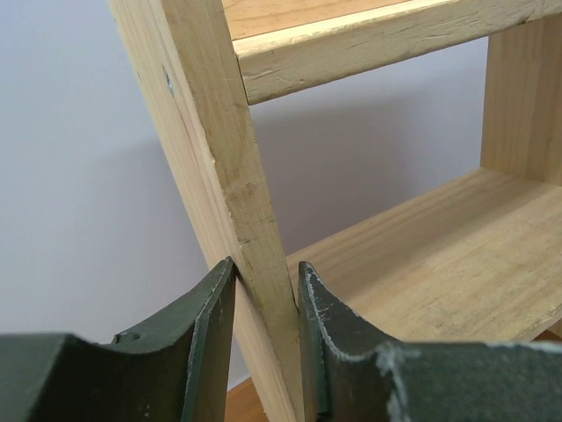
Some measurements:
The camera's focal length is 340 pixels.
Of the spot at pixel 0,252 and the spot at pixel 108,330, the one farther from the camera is the spot at pixel 108,330.
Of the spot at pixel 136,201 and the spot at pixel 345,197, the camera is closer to the spot at pixel 136,201.
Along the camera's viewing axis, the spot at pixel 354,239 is 14.5 inches out.
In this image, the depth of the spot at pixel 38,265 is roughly 12.7 inches.
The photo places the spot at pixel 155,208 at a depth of 14.3 inches.
